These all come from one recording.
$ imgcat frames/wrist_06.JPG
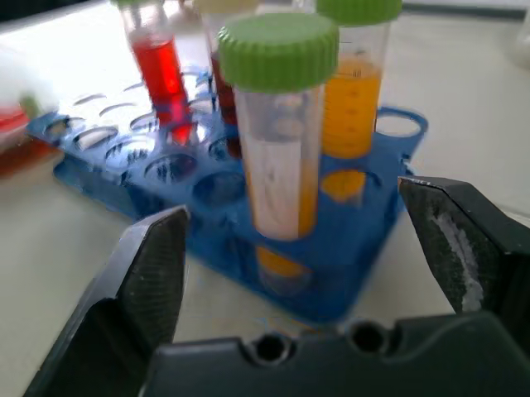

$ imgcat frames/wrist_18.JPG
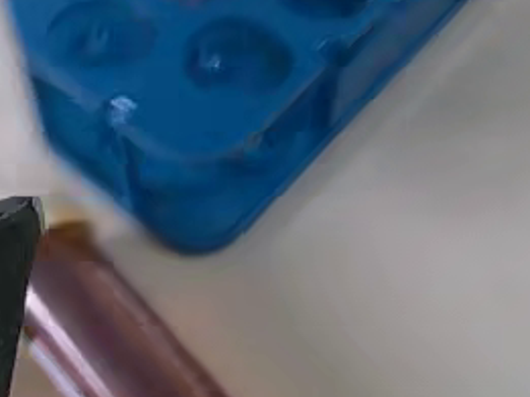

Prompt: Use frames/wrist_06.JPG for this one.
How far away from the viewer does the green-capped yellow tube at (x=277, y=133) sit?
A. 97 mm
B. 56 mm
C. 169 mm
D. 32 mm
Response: A

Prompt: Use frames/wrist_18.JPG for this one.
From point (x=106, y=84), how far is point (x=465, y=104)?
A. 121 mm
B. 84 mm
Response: A

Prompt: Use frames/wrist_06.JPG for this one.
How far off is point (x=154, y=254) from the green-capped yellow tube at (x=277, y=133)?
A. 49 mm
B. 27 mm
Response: A

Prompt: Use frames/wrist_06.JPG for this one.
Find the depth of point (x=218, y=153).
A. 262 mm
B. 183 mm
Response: B

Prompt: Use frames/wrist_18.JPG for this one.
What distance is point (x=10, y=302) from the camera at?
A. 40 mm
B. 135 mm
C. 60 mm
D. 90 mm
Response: D

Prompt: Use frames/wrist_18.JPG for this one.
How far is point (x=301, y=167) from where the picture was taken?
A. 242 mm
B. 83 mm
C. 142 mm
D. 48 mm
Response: A

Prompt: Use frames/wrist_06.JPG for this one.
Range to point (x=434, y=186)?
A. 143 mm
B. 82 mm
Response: B

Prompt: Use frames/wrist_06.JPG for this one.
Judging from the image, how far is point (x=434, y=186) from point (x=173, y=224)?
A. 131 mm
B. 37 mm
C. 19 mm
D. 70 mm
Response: D

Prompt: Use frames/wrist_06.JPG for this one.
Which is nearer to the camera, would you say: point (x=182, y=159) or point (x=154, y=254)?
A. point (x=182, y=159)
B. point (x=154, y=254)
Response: B

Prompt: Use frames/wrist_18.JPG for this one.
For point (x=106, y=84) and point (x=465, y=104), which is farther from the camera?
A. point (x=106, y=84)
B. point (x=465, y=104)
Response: B

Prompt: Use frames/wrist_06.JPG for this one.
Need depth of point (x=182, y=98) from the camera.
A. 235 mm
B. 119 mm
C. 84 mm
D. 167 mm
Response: A

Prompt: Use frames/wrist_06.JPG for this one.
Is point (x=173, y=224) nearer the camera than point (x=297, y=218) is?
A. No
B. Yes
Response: B

